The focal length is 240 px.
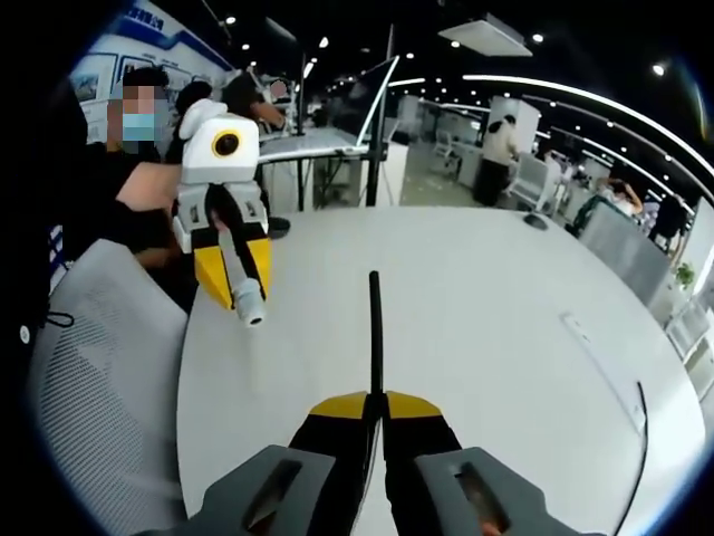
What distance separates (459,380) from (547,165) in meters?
2.741

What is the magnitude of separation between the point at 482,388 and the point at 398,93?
227.94 inches

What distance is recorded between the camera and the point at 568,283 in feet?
1.342

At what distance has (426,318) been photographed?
0.992ft

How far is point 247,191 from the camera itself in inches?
7.81

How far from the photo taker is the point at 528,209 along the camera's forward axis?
6.998ft

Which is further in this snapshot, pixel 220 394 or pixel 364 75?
pixel 364 75

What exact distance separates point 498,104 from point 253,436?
254.03 inches

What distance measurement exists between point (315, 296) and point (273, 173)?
151.1cm

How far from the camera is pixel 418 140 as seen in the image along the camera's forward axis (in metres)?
4.663

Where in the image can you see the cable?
(376, 324)

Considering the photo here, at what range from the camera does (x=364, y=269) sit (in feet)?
1.221

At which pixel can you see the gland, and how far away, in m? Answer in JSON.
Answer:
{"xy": [251, 307], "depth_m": 0.137}

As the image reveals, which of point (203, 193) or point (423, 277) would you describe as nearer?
point (203, 193)

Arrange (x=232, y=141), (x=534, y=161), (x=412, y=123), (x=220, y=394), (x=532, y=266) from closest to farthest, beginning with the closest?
(x=232, y=141) → (x=220, y=394) → (x=532, y=266) → (x=534, y=161) → (x=412, y=123)

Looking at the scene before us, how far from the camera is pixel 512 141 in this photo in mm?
2345

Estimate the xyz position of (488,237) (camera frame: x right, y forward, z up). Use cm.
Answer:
(29.6, 52.1, 10.1)

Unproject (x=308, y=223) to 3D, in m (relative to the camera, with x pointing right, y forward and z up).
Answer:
(-0.123, 0.479, 0.115)

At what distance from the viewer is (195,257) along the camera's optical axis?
0.451ft
